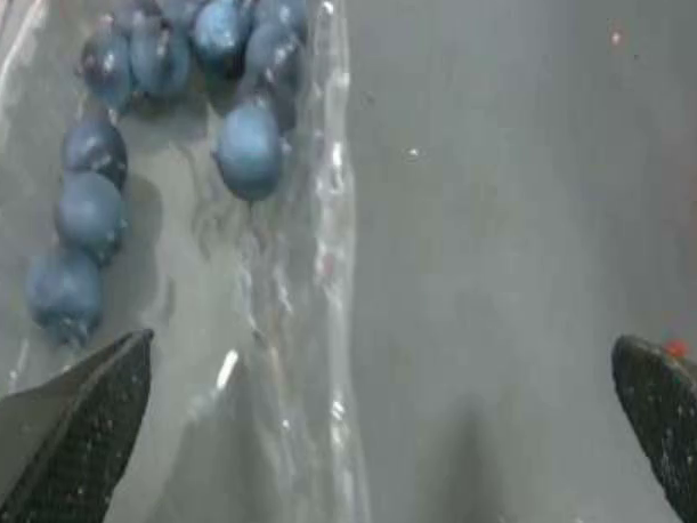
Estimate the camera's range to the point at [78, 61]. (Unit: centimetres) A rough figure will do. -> 21
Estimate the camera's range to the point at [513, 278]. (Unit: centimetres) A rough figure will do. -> 19
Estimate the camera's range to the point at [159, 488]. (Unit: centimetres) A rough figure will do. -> 14
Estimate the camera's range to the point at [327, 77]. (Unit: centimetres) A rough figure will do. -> 23
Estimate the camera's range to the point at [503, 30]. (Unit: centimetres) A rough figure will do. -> 27
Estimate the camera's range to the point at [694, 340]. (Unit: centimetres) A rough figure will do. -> 19
